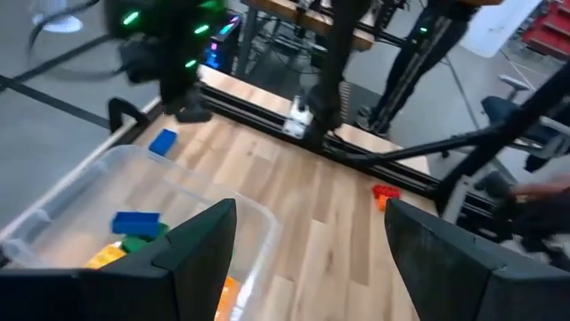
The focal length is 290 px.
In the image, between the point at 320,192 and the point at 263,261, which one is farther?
the point at 320,192

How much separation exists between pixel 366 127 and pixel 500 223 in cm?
168.9

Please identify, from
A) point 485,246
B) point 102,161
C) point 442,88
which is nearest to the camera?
point 485,246

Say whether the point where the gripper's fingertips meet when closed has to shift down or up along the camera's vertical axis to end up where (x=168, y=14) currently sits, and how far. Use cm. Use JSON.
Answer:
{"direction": "up", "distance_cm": 19.7}

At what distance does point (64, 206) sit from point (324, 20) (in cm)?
144.9

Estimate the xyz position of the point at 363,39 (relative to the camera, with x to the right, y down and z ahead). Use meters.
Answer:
(0.411, -0.657, 1.532)

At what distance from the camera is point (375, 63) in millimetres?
3374

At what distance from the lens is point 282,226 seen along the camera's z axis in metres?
0.568

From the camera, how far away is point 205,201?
1.813 ft

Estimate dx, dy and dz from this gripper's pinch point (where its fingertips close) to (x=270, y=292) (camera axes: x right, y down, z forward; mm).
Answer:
(-37, 193, 365)

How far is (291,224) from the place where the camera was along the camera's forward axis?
57.5 centimetres

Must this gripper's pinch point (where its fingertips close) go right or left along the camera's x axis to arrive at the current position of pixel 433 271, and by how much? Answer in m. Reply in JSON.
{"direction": "right", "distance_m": 0.029}

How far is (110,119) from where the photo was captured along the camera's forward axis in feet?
2.119

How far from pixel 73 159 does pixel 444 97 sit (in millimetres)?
3684

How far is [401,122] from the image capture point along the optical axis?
9.037 feet

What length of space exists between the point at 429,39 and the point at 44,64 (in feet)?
7.858

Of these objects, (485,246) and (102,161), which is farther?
(102,161)

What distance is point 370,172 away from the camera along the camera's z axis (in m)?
0.749

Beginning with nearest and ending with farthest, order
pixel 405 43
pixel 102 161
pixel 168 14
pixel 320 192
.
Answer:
pixel 168 14 < pixel 102 161 < pixel 320 192 < pixel 405 43

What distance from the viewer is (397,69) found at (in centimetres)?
191.9

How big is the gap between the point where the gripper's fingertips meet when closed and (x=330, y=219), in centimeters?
52.1

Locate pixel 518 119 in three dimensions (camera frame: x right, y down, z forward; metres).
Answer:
(0.465, -0.088, 0.572)

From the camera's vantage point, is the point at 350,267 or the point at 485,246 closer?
the point at 485,246

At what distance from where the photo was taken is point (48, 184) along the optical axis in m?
1.363

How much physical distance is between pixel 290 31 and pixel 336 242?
8.522ft

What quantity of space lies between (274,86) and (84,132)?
126.0 cm

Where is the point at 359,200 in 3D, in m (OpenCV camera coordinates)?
(0.171, 0.087, 0.679)
